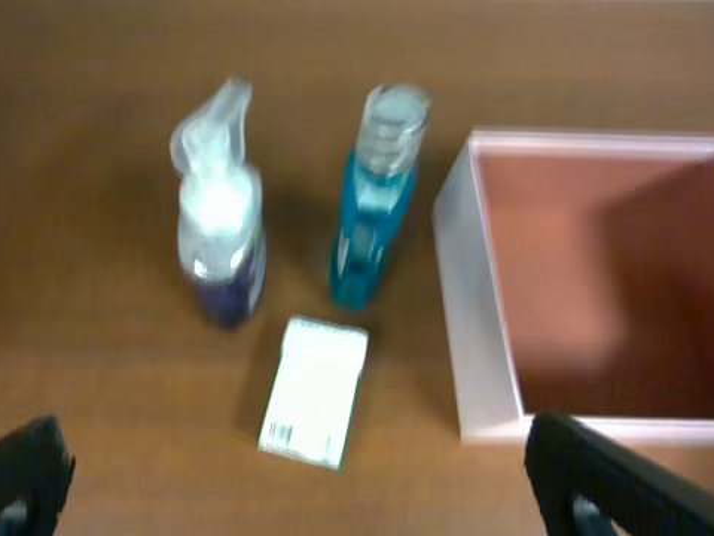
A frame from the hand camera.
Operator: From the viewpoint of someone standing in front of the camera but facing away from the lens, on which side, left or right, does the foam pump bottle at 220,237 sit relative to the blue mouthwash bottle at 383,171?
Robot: left
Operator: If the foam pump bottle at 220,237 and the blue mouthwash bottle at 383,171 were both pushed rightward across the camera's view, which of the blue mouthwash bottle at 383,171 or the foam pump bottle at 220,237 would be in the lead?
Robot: the blue mouthwash bottle
